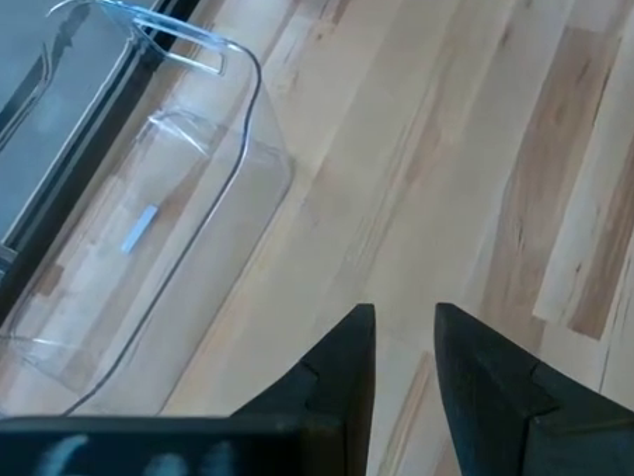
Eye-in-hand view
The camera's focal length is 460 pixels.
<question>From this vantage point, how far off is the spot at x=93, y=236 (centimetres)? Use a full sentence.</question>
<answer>The depth at the spot at x=93, y=236 is 38 cm.</answer>
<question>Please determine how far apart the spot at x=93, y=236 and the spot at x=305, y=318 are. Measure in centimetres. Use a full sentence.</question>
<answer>Taking depth into account, the spot at x=93, y=236 and the spot at x=305, y=318 are 19 cm apart.</answer>
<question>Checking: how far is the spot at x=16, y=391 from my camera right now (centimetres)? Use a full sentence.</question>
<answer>Along the camera's viewing axis, the spot at x=16, y=391 is 36 cm out.</answer>
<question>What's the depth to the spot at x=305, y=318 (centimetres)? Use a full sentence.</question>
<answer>The spot at x=305, y=318 is at a depth of 32 cm.</answer>
